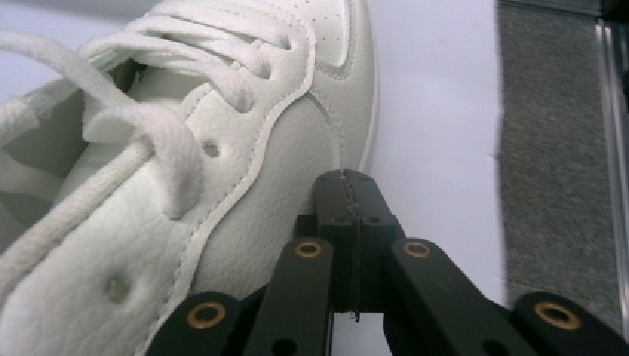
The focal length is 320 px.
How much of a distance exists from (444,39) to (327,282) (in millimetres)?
179

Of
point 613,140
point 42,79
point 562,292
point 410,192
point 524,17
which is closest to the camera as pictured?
point 410,192

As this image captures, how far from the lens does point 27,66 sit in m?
0.18

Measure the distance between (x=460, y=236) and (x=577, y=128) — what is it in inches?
40.40

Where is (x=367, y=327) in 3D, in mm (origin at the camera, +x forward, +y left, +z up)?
(131, -22, -61)

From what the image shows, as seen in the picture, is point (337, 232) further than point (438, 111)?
No

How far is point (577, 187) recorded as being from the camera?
0.85 metres

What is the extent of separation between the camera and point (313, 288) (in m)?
0.06

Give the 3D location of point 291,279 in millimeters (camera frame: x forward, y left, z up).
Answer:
(63, 4, -20)

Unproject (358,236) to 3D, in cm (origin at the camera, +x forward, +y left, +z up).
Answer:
(8.1, -1.1, -1.4)

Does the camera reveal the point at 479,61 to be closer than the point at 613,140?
Yes

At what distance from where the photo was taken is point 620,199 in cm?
83.5

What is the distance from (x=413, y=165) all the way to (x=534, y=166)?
889mm

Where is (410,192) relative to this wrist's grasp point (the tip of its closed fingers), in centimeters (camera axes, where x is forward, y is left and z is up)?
(4.6, -3.9, 0.2)

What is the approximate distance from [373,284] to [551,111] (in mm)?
1095

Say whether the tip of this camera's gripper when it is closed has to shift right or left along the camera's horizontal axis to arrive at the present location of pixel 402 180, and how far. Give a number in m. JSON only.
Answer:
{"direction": "right", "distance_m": 0.036}

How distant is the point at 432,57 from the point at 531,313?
0.532ft

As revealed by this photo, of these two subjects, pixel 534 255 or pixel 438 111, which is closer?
pixel 438 111

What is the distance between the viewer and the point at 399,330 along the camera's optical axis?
0.230 ft

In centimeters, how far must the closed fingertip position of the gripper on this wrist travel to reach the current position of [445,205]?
7.1

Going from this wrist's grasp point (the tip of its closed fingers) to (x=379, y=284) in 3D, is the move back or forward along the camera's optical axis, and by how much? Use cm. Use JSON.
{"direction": "back", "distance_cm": 3.2}

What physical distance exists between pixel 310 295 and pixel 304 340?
1.0 cm

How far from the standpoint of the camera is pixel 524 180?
850 mm

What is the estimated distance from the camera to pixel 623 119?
911 millimetres

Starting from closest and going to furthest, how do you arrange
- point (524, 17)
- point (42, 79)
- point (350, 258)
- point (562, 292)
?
point (350, 258) → point (42, 79) → point (562, 292) → point (524, 17)

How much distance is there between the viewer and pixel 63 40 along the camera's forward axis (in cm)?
19.0

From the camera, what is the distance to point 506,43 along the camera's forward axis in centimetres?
99.3
